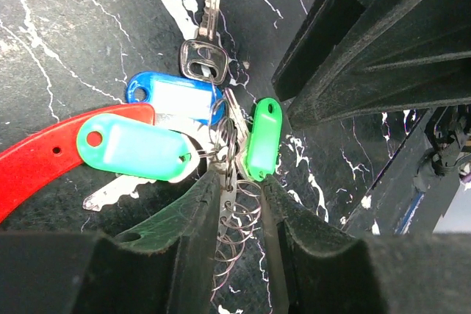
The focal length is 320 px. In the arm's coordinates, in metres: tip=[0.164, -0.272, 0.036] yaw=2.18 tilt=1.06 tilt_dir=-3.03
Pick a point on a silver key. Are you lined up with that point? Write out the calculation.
Silver key: at (203, 53)
Going straight down, the gripper lands at: (211, 174)
Error right in the picture ≈ -0.008 m
Error up in the picture ≈ 0.060 m
Picture right, in the arm's axes = (cos(yaw), sin(yaw)) = (cos(2.18), sin(2.18)) = (-0.572, 0.820)
Picture up, in the arm's axes = (-sin(yaw), cos(yaw)) = (-0.820, -0.572)
Move = error right * picture right + error up * picture up = -0.008 * (-0.572, 0.820) + 0.060 * (-0.820, -0.572) = (-0.045, -0.041) m
New position = tip + move = (0.164, -0.272) + (-0.045, -0.041) = (0.119, -0.313) m
Length of the move = sqrt((-0.045)^2 + (-0.041)^2) = 0.061 m
Lined up (within 0.02 m)? 0.061 >= 0.02, so no
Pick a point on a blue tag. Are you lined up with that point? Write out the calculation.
Blue tag: at (179, 96)
Going straight down, the gripper lands at: (211, 174)
Error right in the picture ≈ -0.021 m
Error up in the picture ≈ 0.038 m
Picture right, in the arm's axes = (cos(yaw), sin(yaw)) = (cos(2.18), sin(2.18)) = (-0.572, 0.820)
Picture up, in the arm's axes = (-sin(yaw), cos(yaw)) = (-0.820, -0.572)
Move = error right * picture right + error up * picture up = -0.021 * (-0.572, 0.820) + 0.038 * (-0.820, -0.572) = (-0.019, -0.039) m
New position = tip + move = (0.164, -0.272) + (-0.019, -0.039) = (0.145, -0.311) m
Length of the move = sqrt((-0.019)^2 + (-0.039)^2) = 0.043 m
Lined up (within 0.02 m)? 0.043 >= 0.02, so no
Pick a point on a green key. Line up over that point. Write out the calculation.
Green key: at (264, 144)
Going straight down, the gripper lands at: (211, 174)
Error right in the picture ≈ 0.031 m
Error up in the picture ≈ 0.015 m
Picture right, in the arm's axes = (cos(yaw), sin(yaw)) = (cos(2.18), sin(2.18)) = (-0.572, 0.820)
Picture up, in the arm's axes = (-sin(yaw), cos(yaw)) = (-0.820, -0.572)
Move = error right * picture right + error up * picture up = 0.031 * (-0.572, 0.820) + 0.015 * (-0.820, -0.572) = (-0.030, 0.017) m
New position = tip + move = (0.164, -0.272) + (-0.030, 0.017) = (0.134, -0.255) m
Length of the move = sqrt((-0.030)^2 + 0.017^2) = 0.034 m
Lined up to begin with (within 0.02 m)? 0.034 >= 0.02, so no
